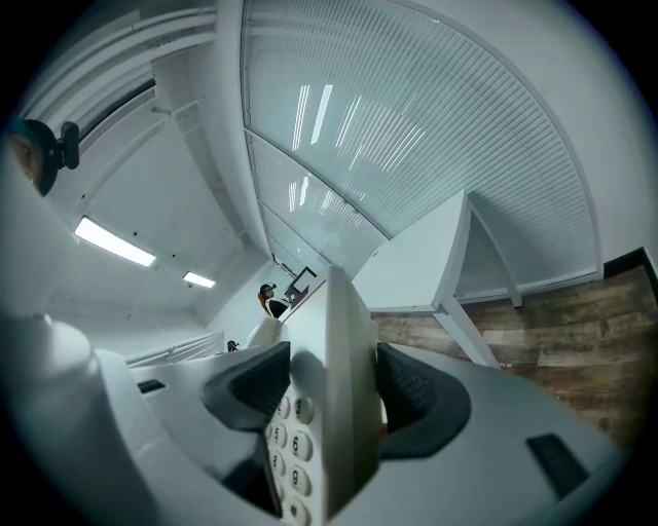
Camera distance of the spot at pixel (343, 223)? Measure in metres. Around 1.343 m
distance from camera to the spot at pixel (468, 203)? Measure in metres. Around 0.496 m
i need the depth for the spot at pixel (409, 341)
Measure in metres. Around 1.192 m
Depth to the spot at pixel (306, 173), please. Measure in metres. Around 1.142 m
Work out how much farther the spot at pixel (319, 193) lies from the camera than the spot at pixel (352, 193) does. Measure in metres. Around 0.206 m
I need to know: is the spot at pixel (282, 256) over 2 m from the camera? Yep
